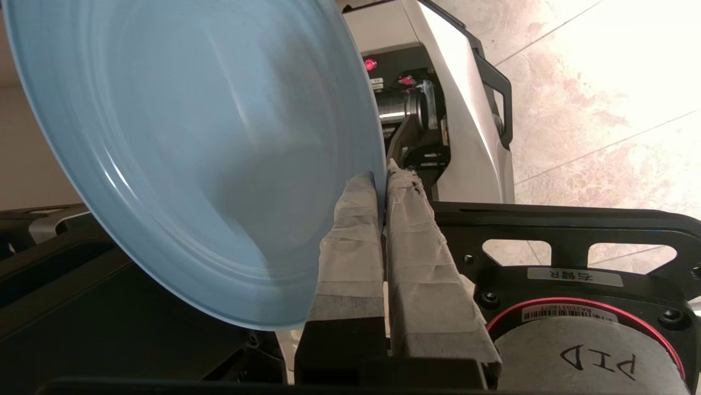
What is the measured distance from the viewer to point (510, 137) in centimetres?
80.3

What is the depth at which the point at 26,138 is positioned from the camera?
159.5cm

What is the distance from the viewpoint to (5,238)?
0.45 metres

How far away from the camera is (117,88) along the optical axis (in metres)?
0.20

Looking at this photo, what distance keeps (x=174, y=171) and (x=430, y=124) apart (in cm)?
78.1

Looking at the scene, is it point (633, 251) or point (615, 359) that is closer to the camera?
point (615, 359)

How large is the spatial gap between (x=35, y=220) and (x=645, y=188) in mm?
1275

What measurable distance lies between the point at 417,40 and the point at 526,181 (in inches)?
22.04

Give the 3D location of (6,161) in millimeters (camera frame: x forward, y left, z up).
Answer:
(1548, 1546, 165)

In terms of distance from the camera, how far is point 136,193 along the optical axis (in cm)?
21.4

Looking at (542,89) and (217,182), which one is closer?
(217,182)

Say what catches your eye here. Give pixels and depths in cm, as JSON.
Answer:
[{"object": "plate", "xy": [181, 142], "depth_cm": 21.8}, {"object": "pale marbled floor", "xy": [602, 92], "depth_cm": 88.3}]

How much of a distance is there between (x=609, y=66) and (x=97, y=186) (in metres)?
1.06

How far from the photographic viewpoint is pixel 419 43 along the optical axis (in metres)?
0.76

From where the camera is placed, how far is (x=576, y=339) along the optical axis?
0.15 meters

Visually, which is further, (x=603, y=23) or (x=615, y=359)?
(x=603, y=23)

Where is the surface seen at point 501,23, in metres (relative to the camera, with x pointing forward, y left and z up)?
(0.898, -0.379, 0.449)

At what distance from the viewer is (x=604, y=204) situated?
1.00 m
